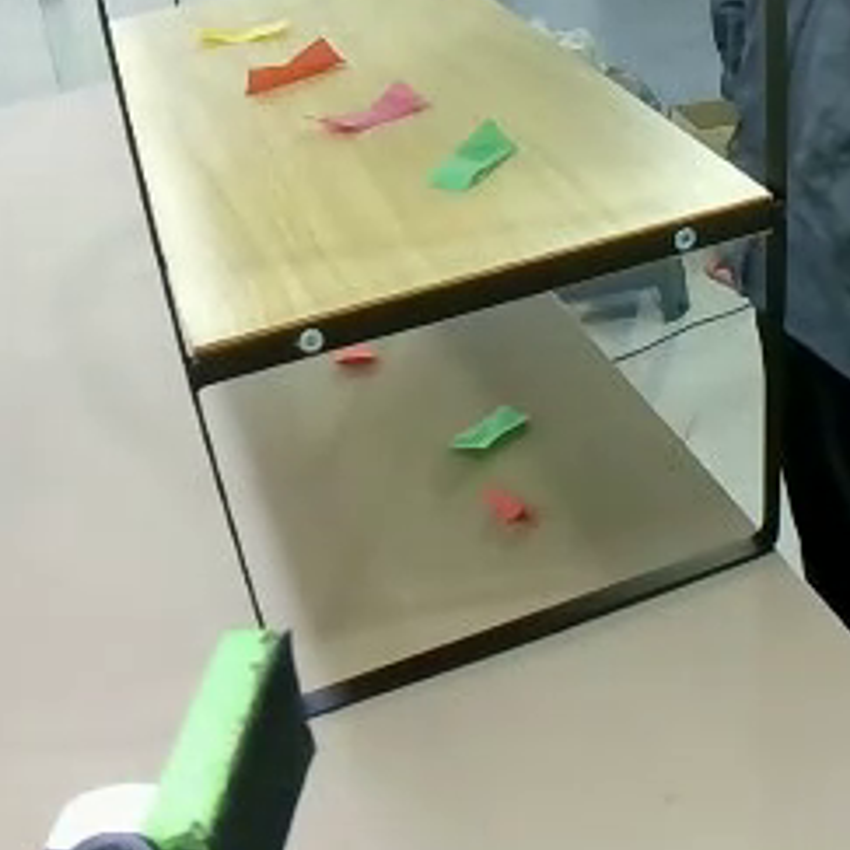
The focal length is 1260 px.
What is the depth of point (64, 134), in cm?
97.6
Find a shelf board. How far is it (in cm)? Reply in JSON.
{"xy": [295, 232], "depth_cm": 43.5}
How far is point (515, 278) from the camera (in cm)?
40.6
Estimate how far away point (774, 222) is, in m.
0.44
